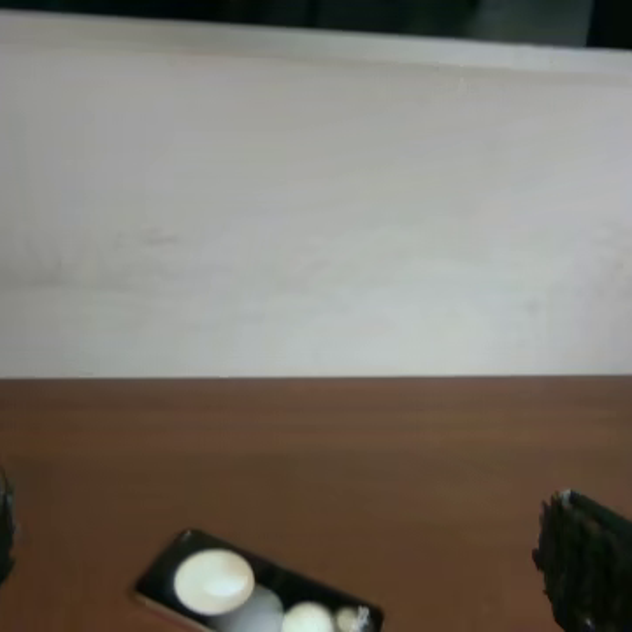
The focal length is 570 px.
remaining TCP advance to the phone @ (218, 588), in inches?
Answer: approximately 8 inches
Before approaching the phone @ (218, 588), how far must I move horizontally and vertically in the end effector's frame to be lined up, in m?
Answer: left 0.05 meters / down 0.28 meters
